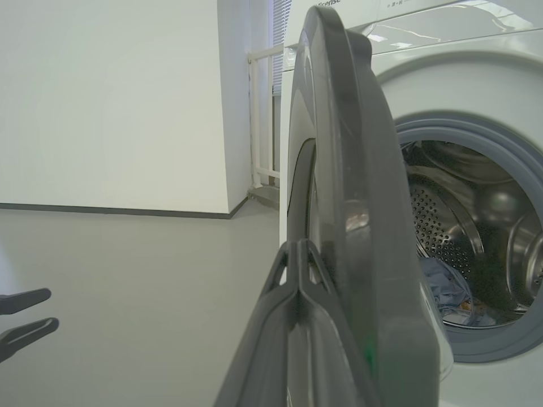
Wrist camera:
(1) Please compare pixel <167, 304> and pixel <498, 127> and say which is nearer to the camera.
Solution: Between pixel <167, 304> and pixel <498, 127>, the one more in the foreground is pixel <498, 127>.
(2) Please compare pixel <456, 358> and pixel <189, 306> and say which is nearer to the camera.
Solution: Between pixel <456, 358> and pixel <189, 306>, the one more in the foreground is pixel <456, 358>.
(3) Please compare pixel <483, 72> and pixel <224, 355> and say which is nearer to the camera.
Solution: Between pixel <483, 72> and pixel <224, 355>, the one more in the foreground is pixel <483, 72>.
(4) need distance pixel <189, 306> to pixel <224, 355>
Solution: The actual distance between pixel <189, 306> and pixel <224, 355> is close to 232 millimetres.
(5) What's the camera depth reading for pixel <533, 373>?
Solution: In camera coordinates, pixel <533, 373> has a depth of 261 millimetres.
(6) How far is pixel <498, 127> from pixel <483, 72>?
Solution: Between pixel <498, 127> and pixel <483, 72>, the distance is 52 millimetres.
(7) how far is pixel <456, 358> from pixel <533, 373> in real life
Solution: Going straight from pixel <533, 373> to pixel <456, 358> covers 83 millimetres.
